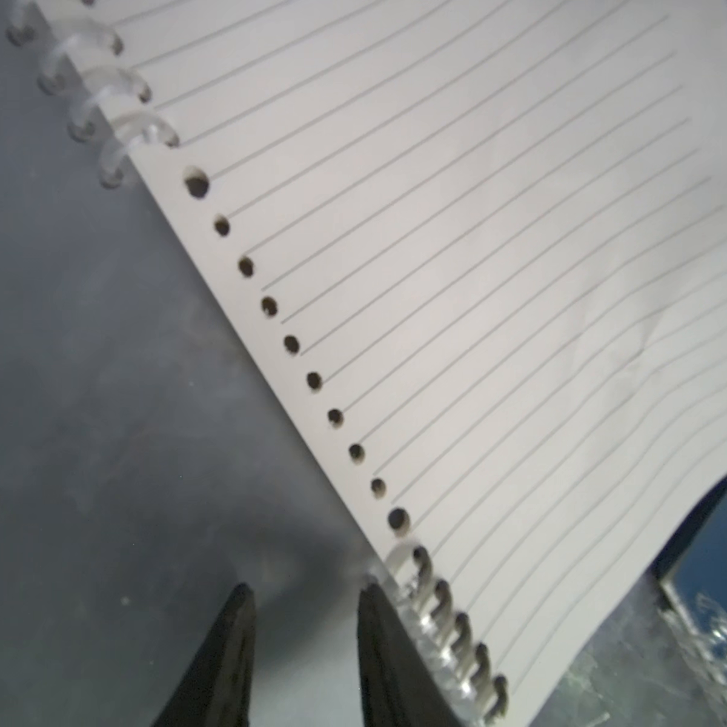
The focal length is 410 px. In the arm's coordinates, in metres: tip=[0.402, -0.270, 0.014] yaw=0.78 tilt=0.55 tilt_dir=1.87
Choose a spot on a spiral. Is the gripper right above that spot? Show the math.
Spiral: pixel (457, 636)
Going straight down, the gripper lands at: (303, 583)
Error right in the picture ≈ 0.042 m
Error up in the picture ≈ -0.017 m
Picture right, in the arm's axes = (cos(yaw), sin(yaw)) = (cos(0.78), sin(0.78)) = (0.711, 0.703)
Picture up, in the arm's axes = (-sin(yaw), cos(yaw)) = (-0.703, 0.711)
Move = error right · picture right + error up · picture up = 0.042 · (0.711, 0.703) + (-0.017) · (-0.703, 0.711) = (0.042, 0.017) m
New position = tip + move = (0.402, -0.270) + (0.042, 0.017) = (0.444, -0.253) m
Distance to move = √(0.042² + 0.017²) = 0.045 m
Lined up (within 0.02 m)? 0.045 ≥ 0.02, so no
